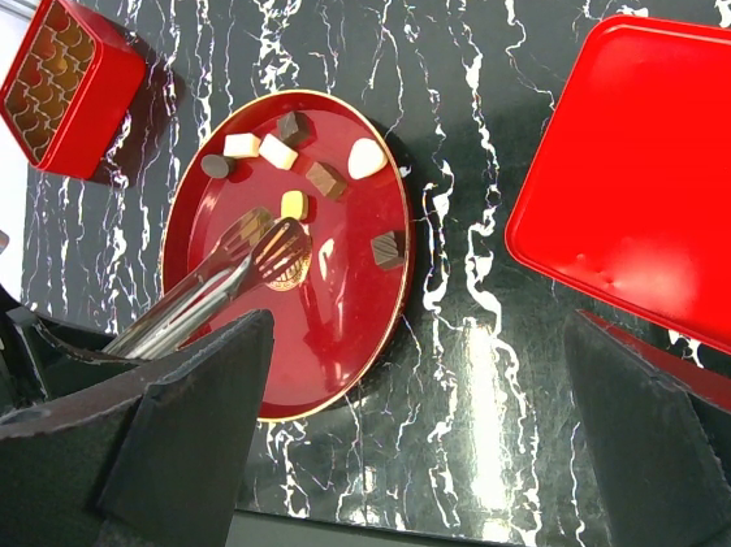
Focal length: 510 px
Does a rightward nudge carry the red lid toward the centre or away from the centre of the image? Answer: away from the centre
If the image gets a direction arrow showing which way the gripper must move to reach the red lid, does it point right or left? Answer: right
